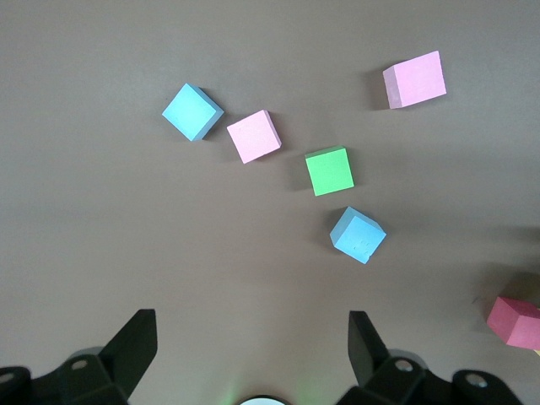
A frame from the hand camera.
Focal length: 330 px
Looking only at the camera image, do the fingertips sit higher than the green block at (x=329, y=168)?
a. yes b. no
b
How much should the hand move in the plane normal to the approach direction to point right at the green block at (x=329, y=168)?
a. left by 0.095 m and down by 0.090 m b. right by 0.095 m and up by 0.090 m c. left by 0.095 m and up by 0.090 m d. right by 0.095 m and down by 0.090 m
b
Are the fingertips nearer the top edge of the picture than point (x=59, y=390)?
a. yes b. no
a
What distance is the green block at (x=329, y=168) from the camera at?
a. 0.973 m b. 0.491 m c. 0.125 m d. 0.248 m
b
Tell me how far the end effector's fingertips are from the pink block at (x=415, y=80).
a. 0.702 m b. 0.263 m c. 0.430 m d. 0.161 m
c
